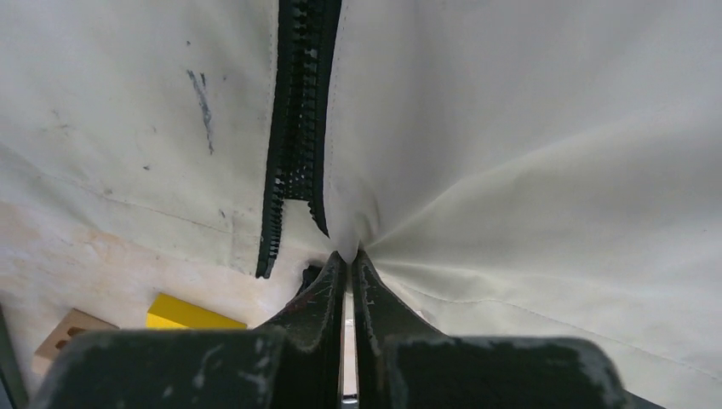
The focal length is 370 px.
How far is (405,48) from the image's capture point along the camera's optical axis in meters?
0.096

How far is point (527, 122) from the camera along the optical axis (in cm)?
10.5

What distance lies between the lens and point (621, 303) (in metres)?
0.150

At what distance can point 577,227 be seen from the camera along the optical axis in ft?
0.417

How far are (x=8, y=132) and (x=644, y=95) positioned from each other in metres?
0.207

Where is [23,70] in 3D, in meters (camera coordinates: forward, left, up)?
(0.116, 0.108, 0.044)

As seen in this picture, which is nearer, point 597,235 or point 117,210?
point 597,235

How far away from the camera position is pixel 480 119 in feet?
0.347

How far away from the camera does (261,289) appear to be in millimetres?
181

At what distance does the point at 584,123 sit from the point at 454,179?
4.0 cm

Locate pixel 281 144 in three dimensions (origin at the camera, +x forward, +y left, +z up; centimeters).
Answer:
(12.0, 2.6, 2.0)

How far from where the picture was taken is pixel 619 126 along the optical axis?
10.4cm

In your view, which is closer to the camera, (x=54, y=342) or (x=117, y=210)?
(x=117, y=210)

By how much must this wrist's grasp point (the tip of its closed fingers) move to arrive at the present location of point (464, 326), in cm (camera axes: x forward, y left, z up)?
(2.4, -5.3, -3.6)

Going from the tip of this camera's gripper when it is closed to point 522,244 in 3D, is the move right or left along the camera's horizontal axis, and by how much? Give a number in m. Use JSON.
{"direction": "right", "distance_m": 0.063}

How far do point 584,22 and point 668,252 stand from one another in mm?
92

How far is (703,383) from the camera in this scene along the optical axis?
17.0cm

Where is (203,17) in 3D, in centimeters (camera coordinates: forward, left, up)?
(9.7, 4.2, 5.0)

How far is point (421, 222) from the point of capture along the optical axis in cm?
13.6

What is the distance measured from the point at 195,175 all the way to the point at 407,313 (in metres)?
0.092

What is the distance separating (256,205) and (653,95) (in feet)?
0.417

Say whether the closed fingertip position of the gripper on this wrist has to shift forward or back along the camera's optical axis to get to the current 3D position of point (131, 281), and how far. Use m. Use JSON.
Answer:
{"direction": "forward", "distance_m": 0.045}

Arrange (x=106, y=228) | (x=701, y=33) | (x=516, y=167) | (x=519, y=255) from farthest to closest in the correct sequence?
(x=106, y=228) → (x=519, y=255) → (x=516, y=167) → (x=701, y=33)

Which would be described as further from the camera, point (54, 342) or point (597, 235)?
point (54, 342)

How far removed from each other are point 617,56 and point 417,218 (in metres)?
0.075

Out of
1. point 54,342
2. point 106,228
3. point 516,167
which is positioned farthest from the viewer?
point 54,342

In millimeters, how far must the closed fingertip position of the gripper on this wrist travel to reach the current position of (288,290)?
47
